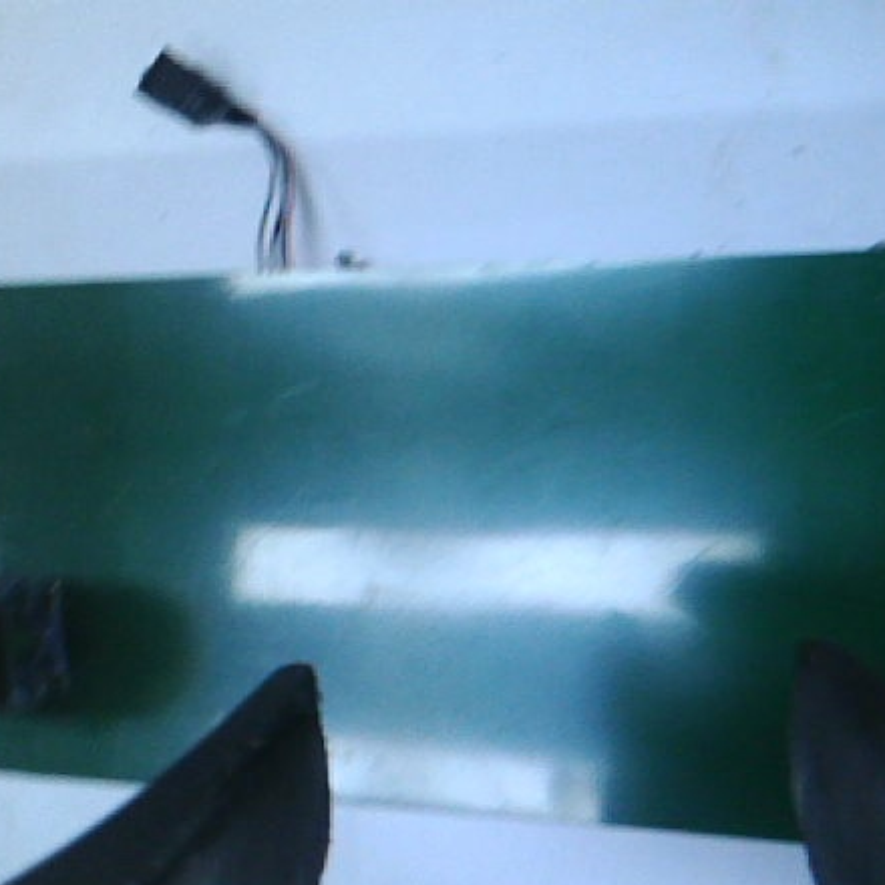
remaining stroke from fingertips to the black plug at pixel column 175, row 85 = 283mm.
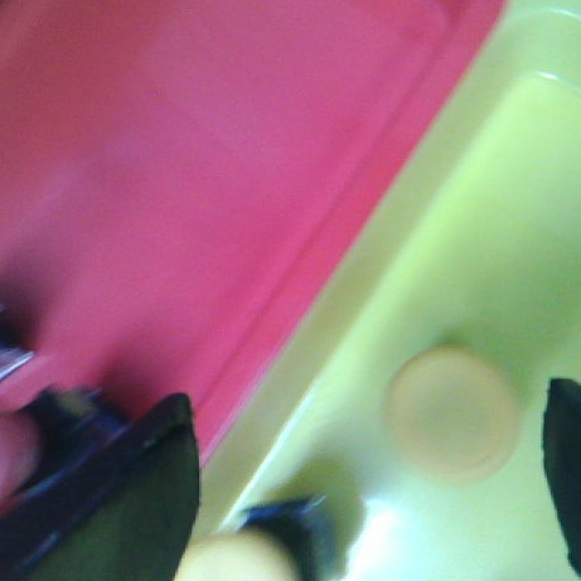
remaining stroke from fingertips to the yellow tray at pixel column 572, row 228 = 137mm.
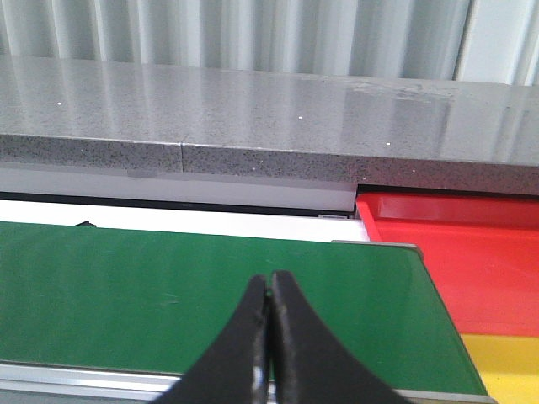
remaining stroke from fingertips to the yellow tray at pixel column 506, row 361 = 163mm.
